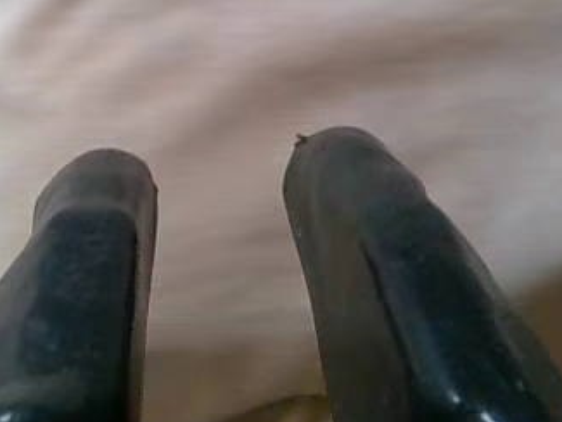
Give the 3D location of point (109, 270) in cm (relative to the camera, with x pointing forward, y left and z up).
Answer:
(6.4, 1.6, -0.6)

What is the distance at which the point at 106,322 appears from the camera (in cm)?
5.9

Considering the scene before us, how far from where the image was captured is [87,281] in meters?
0.06

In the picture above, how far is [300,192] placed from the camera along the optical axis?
3.82 inches

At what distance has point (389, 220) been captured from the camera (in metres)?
0.07

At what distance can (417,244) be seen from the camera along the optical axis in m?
0.07

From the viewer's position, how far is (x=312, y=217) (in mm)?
90

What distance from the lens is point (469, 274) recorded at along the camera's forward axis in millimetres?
67

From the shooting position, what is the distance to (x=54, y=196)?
0.251ft

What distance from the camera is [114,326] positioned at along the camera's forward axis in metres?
0.06
